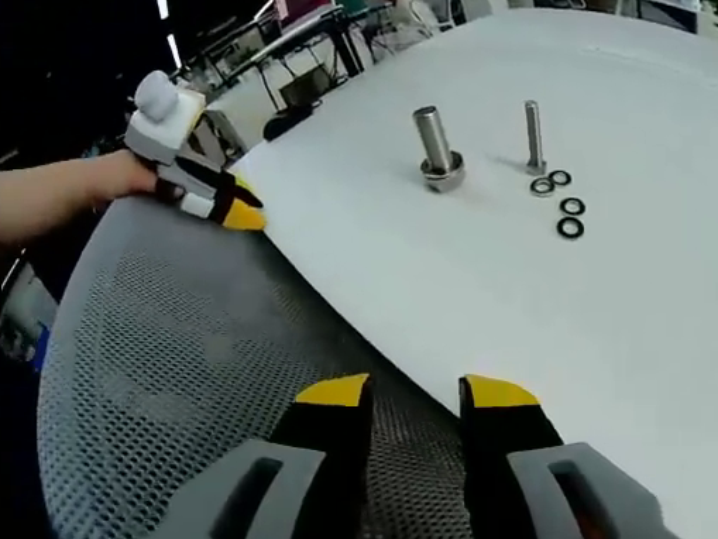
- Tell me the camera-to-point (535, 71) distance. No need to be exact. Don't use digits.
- thirty centimetres
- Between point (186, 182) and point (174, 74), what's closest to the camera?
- point (186, 182)
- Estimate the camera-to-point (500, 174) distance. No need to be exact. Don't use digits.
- twenty-one centimetres
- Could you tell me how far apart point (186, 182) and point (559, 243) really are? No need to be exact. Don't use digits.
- thirty-two centimetres
